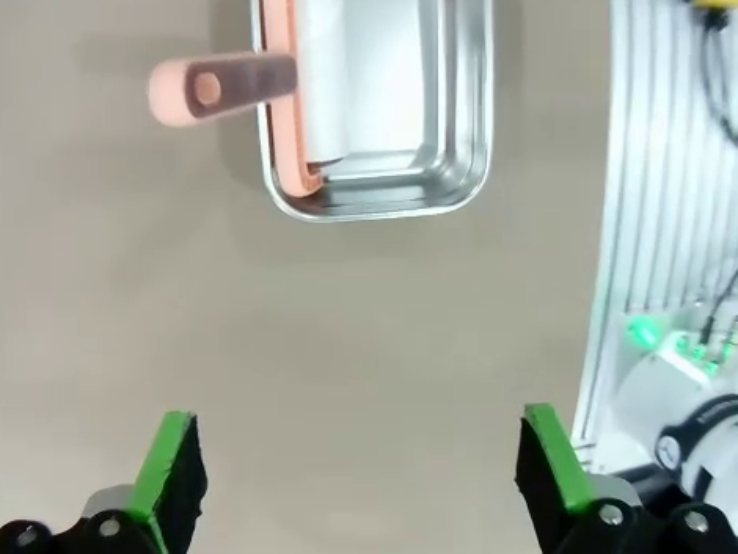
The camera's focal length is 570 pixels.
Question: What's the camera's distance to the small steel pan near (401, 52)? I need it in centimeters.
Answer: Looks like 34 centimeters.

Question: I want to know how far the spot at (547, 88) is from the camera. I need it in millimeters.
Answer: 361 millimeters or so.

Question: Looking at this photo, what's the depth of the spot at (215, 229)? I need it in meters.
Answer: Looks like 0.36 meters.

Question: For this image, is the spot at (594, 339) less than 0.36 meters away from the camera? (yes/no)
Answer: No

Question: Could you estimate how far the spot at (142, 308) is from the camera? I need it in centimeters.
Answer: 37 centimeters from the camera.

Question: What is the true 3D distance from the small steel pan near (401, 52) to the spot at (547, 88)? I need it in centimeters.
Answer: The distance is about 10 centimeters.

